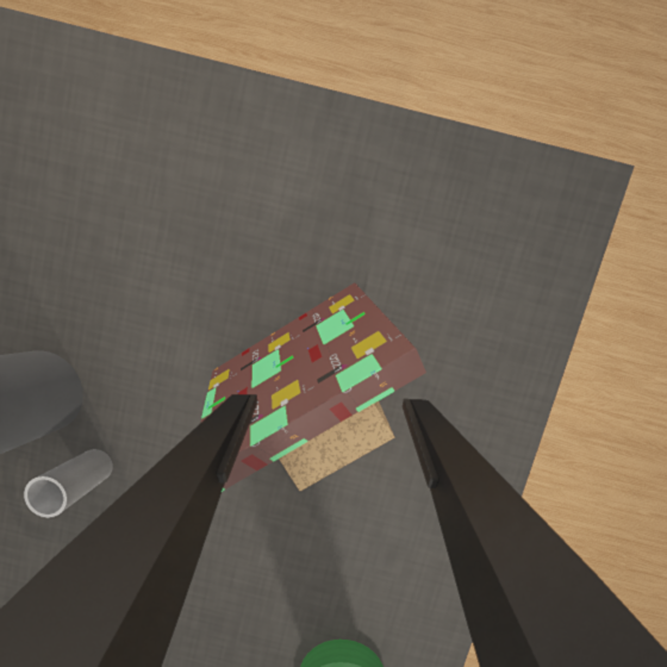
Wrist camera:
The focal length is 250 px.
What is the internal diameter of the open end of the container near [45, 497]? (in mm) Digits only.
30

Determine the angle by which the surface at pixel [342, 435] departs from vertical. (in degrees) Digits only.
90

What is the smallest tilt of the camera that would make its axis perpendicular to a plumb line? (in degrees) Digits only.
85

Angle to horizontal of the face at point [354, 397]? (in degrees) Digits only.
31

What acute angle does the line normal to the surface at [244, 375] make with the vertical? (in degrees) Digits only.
59

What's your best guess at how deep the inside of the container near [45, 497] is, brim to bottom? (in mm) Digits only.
34

